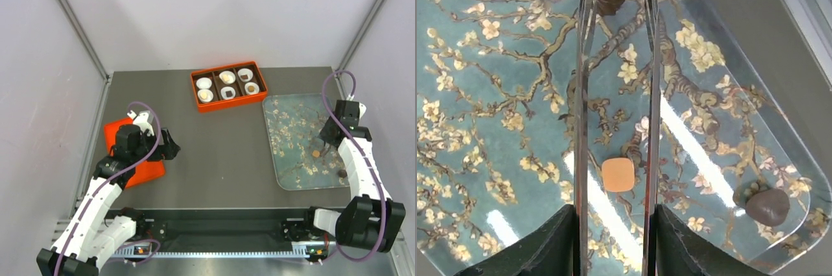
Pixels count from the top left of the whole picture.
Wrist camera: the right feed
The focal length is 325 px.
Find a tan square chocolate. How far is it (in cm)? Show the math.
Location: (618, 174)
Edges: (618, 157), (618, 192)
Apparent size = 192 − 157 = 35 px
Actual size ≈ 2.8 cm
Depth = focal length × actual size / apparent size = 325 × 2.8 / 35 = 26.0 cm
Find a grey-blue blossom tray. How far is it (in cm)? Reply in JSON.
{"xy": [458, 132], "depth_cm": 26.9}
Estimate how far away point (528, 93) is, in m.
0.261
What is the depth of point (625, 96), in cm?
25.8
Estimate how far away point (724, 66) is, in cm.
25.3
